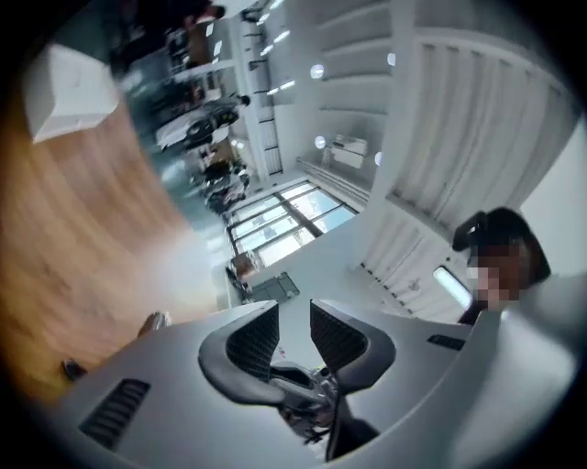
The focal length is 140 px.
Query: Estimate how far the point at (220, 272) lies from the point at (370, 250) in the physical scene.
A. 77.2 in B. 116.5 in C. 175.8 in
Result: B
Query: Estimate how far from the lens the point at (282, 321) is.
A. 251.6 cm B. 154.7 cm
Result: A
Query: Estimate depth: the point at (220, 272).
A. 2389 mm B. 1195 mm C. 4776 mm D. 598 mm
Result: A
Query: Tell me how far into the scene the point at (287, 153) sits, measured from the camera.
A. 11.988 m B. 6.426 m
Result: B
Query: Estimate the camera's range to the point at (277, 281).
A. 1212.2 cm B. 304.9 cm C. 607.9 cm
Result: B
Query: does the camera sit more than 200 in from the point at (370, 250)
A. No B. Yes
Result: A
